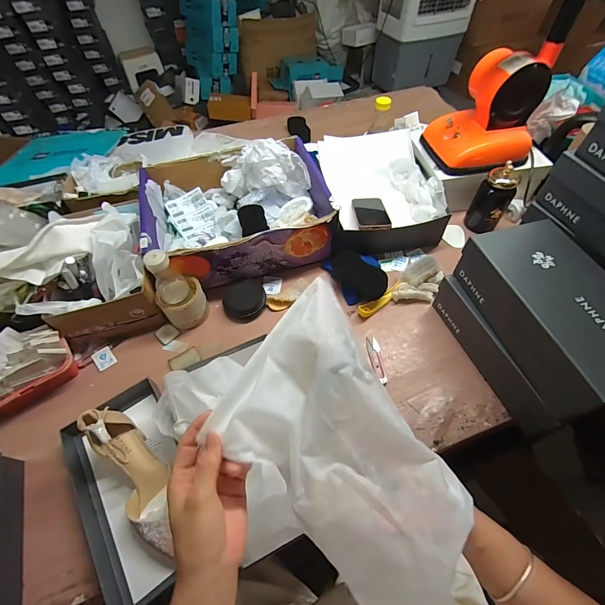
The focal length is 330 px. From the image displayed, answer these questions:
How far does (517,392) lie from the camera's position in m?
0.546

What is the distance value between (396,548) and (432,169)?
0.789 metres

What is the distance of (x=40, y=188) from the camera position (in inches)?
36.01

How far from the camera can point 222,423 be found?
1.066 ft

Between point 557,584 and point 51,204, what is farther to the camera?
point 51,204

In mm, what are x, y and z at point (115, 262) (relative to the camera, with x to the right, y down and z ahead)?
(-378, -81, 662)

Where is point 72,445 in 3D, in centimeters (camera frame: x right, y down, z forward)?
(-39.5, 24.6, 56.4)

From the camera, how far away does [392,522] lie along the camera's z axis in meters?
0.301

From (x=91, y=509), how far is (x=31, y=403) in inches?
10.05

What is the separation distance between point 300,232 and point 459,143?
0.442 m

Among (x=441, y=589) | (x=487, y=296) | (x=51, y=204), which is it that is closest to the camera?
(x=441, y=589)

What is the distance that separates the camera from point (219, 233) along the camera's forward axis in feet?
2.569

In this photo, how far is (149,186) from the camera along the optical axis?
2.472ft

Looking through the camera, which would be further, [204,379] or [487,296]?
[487,296]

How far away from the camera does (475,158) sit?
0.763m

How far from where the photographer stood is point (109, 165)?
34.38 inches

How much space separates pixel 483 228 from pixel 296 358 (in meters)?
0.694

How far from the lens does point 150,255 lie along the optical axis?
56.8 cm

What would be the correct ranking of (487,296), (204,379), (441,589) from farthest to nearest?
(487,296), (204,379), (441,589)

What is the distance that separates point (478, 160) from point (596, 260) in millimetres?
352

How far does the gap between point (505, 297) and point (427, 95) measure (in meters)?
1.060

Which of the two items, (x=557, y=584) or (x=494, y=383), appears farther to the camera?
(x=494, y=383)

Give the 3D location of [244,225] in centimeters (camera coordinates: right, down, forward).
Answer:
(-13.1, -17.3, 73.8)
